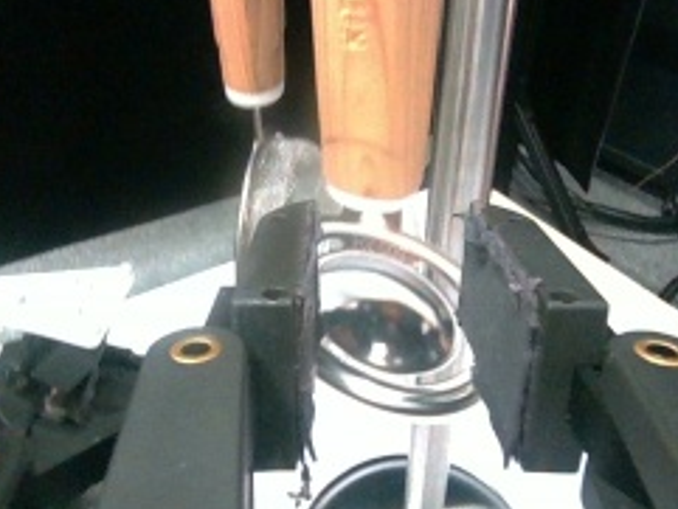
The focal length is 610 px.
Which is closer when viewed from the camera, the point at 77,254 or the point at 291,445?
the point at 291,445

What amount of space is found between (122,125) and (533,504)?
105.8 centimetres

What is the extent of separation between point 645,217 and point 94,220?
133.3 cm

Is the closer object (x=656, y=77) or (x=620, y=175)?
(x=656, y=77)

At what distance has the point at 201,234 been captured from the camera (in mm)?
1382

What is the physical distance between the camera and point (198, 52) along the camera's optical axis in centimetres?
116.6

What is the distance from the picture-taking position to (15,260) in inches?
48.88

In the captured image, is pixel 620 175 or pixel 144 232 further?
pixel 620 175

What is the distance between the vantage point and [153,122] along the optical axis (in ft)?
3.971

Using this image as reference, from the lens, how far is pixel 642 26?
138.3 centimetres

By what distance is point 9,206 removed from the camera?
1172 mm

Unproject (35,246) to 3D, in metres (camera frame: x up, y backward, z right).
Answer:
(0.018, -1.251, -0.627)

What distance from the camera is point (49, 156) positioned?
1.148 m

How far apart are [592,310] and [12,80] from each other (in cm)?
116.9

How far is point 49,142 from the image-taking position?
3.717 ft

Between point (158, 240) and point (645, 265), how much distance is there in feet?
3.788

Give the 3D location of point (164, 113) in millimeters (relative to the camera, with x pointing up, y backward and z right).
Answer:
(283, -1213, -350)
